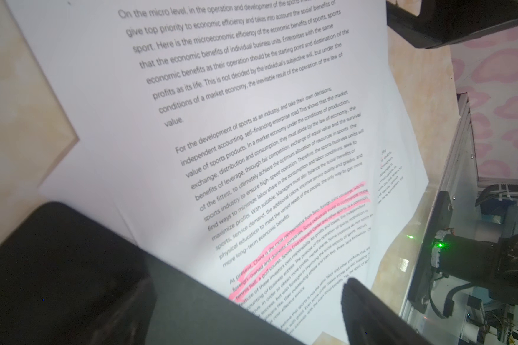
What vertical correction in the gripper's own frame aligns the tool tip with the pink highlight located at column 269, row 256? Down: 2.3 cm.
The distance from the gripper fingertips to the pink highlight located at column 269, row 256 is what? 4.9 cm.
